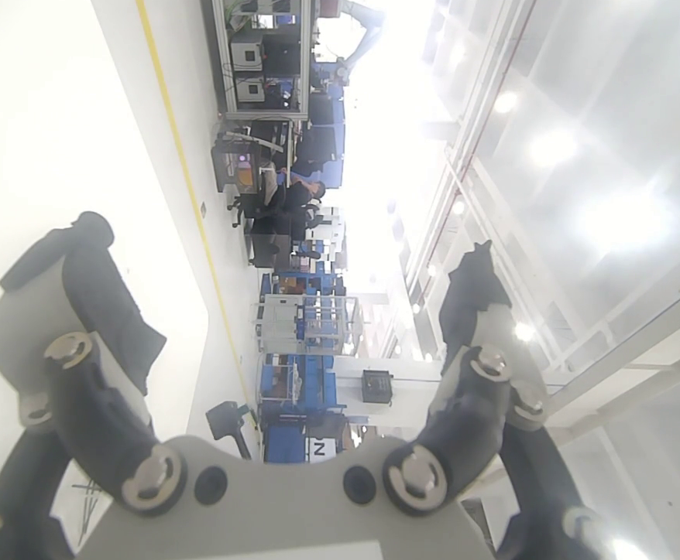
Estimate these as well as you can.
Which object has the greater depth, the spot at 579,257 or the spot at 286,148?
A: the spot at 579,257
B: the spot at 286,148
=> A
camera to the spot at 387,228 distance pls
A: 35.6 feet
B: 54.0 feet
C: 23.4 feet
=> C
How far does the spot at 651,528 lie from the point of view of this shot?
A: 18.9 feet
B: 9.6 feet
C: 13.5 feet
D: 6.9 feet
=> C
